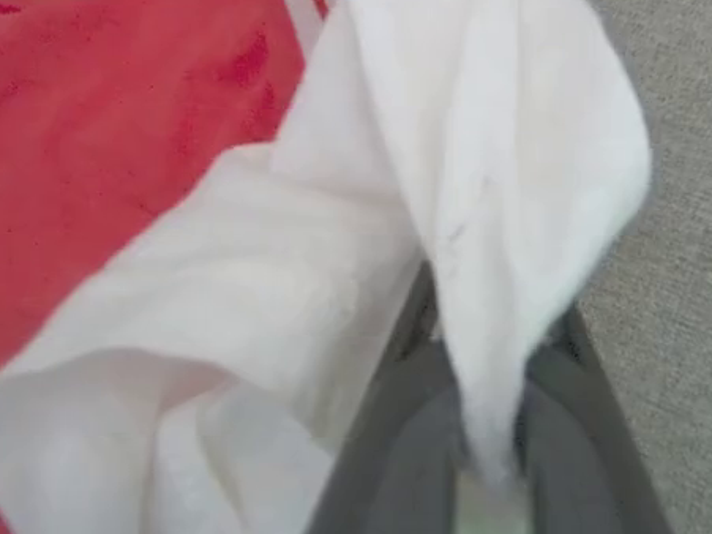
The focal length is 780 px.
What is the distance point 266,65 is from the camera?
194mm

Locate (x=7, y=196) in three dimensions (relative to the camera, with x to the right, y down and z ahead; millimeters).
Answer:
(-87, -18, 208)

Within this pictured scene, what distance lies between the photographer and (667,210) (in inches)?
6.34

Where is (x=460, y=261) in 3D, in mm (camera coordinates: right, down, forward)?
(12, -1, 86)

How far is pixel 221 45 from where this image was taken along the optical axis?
0.20 meters

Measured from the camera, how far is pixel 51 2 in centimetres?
22.9

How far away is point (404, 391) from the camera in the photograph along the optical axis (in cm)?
7.8

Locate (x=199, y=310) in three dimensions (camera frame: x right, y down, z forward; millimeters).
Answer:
(-18, 5, 98)

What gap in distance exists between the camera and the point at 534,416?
0.08 m

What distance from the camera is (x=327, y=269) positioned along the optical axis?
0.10 m

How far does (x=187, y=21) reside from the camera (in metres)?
0.21

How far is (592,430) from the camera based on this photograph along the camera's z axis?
74 mm
